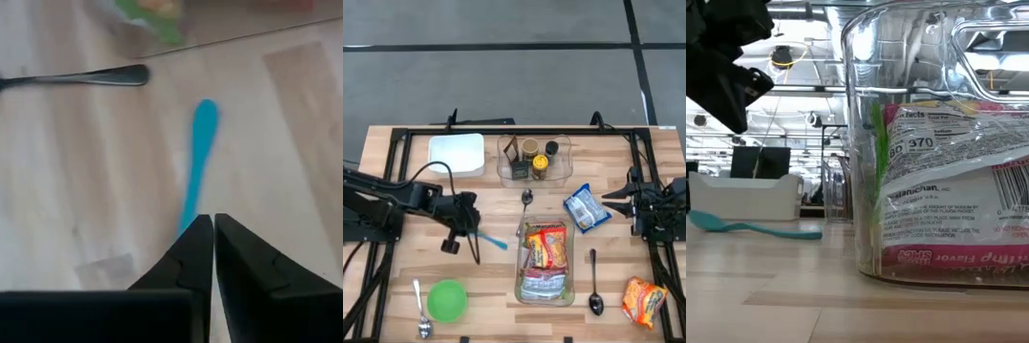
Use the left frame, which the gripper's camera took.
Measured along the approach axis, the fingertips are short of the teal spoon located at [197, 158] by 117 millimetres.
